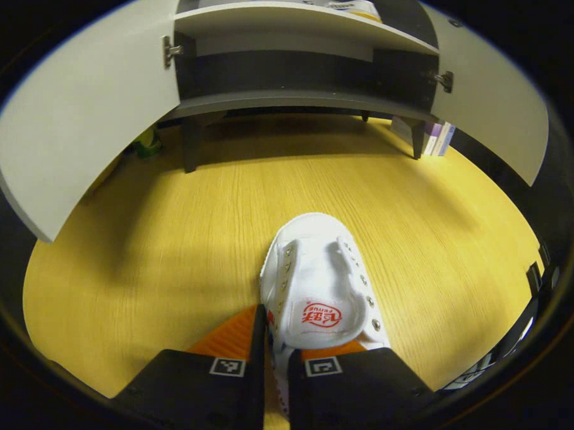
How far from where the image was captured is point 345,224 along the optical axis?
22.6 cm

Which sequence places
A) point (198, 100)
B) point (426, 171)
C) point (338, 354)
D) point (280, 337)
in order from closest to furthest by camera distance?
point (338, 354)
point (280, 337)
point (198, 100)
point (426, 171)

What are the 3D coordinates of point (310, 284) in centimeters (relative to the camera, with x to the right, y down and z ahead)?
(1.7, 5.3, 12.9)

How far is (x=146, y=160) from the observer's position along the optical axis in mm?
318

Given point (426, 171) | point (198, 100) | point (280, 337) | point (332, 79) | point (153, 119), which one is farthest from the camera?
point (332, 79)

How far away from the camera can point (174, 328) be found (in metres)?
0.130

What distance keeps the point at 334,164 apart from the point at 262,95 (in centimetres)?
16.8

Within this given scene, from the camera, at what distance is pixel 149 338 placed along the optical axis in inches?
4.59

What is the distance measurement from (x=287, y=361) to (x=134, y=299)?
16.3cm

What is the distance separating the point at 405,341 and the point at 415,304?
0.045m

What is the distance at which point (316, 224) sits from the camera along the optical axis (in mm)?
183

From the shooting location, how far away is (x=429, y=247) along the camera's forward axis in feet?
0.660

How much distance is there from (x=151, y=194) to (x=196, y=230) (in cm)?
11.8

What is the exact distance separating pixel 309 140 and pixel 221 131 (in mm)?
196

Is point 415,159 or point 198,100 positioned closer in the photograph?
point 198,100

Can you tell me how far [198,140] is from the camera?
0.854 feet

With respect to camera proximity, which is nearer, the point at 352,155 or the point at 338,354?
the point at 338,354

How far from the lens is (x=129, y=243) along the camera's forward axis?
188mm

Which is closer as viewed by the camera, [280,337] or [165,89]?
[280,337]

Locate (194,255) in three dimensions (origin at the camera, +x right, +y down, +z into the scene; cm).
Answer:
(-9.4, 4.8, 18.8)

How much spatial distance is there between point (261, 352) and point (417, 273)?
18.3cm

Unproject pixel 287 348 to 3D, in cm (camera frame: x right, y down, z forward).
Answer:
(0.1, 8.6, 9.1)

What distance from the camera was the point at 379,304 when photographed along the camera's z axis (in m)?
0.156
